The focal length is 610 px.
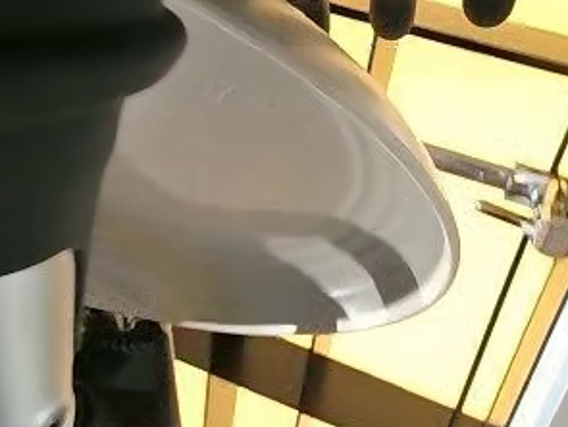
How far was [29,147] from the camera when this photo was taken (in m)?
0.06

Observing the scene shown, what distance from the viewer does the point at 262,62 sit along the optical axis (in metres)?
0.12

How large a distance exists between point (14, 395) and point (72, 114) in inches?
1.64

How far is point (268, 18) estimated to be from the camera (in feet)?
0.39

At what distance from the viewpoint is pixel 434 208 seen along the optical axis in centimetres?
17.0

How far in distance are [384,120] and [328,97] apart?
0.046 ft

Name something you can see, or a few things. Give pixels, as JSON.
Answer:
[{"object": "plate", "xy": [266, 170]}]

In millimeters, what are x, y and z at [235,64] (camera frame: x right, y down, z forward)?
(-10, -31, 124)

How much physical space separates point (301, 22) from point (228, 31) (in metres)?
0.02

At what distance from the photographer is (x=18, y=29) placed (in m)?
0.06

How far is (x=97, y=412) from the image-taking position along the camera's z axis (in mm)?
250

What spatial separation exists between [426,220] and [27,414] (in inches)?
4.86

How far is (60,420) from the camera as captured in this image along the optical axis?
9.4 cm

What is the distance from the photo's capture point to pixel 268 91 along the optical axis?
0.13m

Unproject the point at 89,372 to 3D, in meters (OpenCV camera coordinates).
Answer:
(-0.080, 0.066, 0.258)
